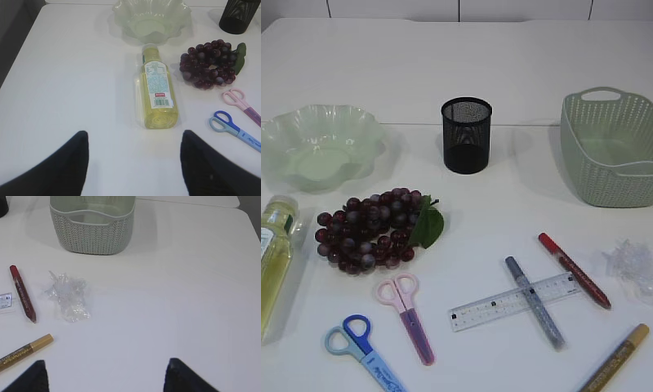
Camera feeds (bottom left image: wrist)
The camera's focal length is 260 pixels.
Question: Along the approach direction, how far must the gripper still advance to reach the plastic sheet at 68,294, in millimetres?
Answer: roughly 316 millimetres

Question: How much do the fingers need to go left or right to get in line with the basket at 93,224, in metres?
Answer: left by 0.014 metres

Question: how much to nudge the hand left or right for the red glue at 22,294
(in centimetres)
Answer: left by 12.9 centimetres

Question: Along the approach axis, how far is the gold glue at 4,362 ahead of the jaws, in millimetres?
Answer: roughly 193 millimetres

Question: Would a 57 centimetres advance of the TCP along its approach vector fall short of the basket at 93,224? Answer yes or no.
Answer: no

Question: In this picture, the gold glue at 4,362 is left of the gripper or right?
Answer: left

